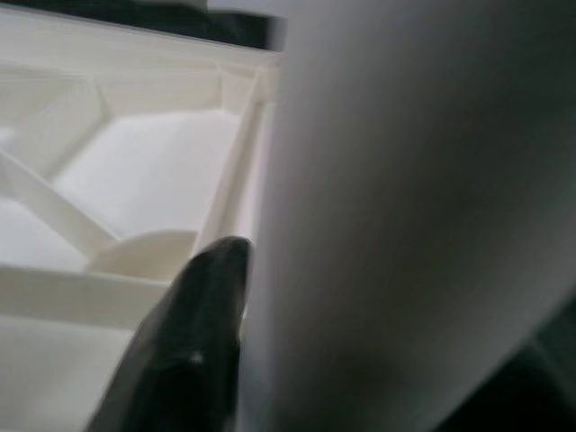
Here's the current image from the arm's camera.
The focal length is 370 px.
Q1. Determine whether pixel <381, 167> or pixel <110, 89> is closer to the camera.
A1. pixel <381, 167>

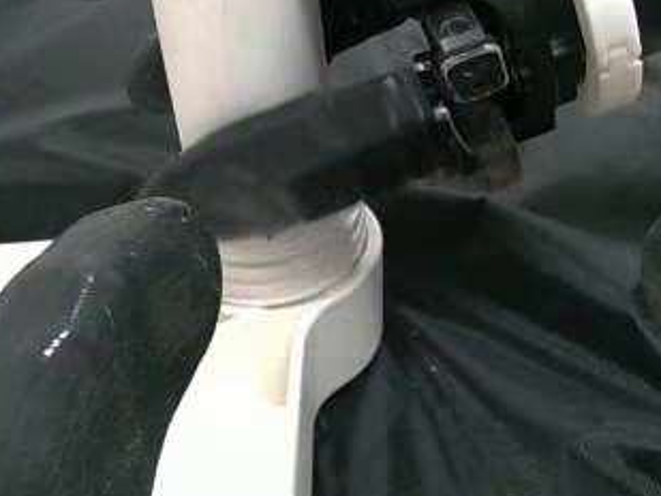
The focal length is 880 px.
Q2. Determine whether pixel <424, 146> or pixel <608, 227> is closer to the camera.
A2. pixel <424, 146>

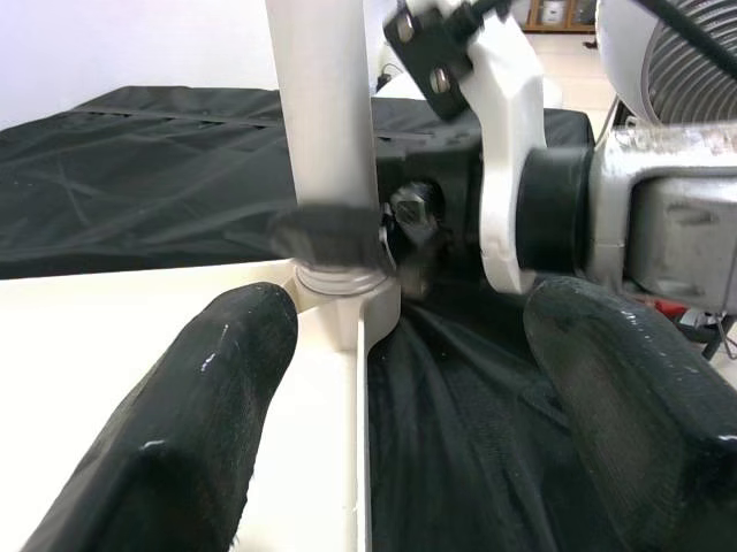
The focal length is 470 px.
Q3. Determine whether pixel <469, 84> or pixel <335, 265> is closer to the camera.
A3. pixel <469, 84>

